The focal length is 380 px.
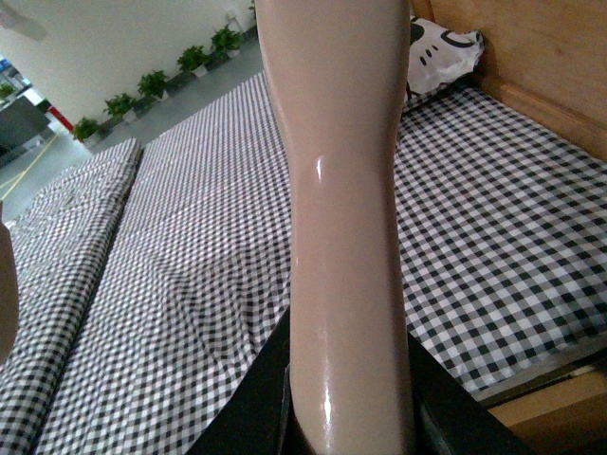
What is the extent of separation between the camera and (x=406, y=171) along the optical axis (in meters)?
0.670

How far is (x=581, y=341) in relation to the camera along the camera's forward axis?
1.296 feet

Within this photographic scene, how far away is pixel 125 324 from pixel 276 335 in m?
0.791

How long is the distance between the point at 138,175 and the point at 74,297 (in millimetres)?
584

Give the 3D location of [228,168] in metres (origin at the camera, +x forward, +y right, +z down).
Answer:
(1.034, -0.206, -0.175)

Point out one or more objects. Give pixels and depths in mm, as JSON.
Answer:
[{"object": "beige handle", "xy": [346, 217], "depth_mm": 77}]

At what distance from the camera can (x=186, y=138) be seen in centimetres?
135.4

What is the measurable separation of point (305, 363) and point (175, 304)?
719 millimetres

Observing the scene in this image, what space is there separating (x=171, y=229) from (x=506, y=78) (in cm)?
79.7

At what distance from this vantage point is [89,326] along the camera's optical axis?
831 mm

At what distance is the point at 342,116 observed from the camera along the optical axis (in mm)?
84

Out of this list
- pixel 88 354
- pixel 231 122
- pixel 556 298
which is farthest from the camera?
pixel 231 122

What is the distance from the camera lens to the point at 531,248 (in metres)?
0.463

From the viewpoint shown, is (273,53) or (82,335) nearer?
(273,53)

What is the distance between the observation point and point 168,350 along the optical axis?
656 millimetres

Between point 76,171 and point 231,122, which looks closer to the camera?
point 231,122

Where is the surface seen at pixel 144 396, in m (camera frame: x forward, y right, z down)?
(0.609, -0.258, 0.268)

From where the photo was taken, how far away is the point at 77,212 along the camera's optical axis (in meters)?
1.193
